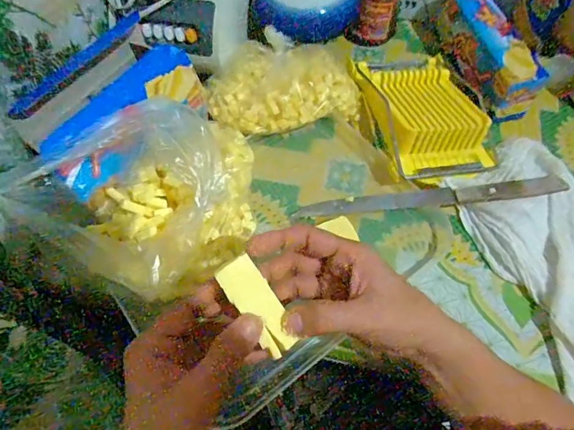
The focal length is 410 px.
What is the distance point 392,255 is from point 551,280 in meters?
0.148

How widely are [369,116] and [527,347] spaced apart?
0.298 m

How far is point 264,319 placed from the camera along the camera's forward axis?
0.270 metres

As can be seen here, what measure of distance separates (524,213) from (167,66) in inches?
15.33

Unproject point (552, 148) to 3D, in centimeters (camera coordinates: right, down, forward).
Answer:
(32.0, -8.1, 49.3)

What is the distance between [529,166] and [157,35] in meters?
0.447

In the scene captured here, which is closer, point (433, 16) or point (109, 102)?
point (109, 102)

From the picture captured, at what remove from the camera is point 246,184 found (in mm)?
415

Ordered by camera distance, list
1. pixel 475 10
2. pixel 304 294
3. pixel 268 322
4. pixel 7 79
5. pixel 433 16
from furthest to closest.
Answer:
pixel 433 16 > pixel 475 10 > pixel 7 79 > pixel 304 294 > pixel 268 322

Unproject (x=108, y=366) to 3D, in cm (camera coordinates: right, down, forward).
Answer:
(-16.1, 13.7, 36.9)

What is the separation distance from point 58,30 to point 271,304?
13.33 inches

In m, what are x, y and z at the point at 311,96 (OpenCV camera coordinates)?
(0.027, -0.131, 0.453)

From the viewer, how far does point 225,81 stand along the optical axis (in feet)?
1.561

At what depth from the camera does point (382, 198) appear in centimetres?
44.2

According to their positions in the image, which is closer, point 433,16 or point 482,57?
point 482,57

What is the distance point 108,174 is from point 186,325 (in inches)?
6.23

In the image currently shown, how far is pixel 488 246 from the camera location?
0.415 metres

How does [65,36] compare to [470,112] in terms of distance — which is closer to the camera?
[65,36]

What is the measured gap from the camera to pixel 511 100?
0.464 meters

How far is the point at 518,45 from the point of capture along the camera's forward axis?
1.546 ft

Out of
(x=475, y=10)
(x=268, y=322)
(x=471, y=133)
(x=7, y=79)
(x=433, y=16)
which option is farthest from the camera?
(x=433, y=16)

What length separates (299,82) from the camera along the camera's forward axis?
442 millimetres

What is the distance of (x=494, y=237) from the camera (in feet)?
1.362
